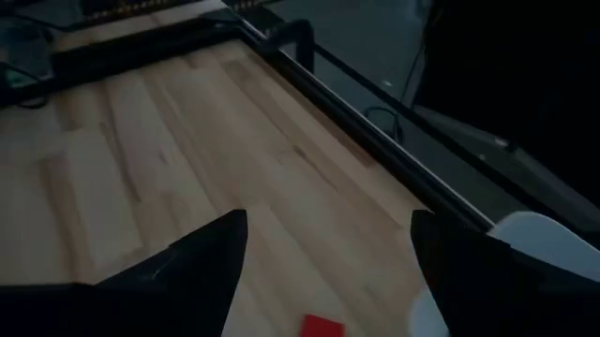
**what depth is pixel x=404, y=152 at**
33.5cm.

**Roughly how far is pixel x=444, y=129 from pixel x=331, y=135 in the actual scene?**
145.4cm.

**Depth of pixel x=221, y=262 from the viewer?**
8.1cm.

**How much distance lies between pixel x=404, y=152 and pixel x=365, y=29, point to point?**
236.2cm.

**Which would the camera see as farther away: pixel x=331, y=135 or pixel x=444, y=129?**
Pixel x=444, y=129.

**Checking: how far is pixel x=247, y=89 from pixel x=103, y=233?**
25.4cm.

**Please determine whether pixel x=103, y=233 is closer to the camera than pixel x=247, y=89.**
Yep.

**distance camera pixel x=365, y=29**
239.5cm.

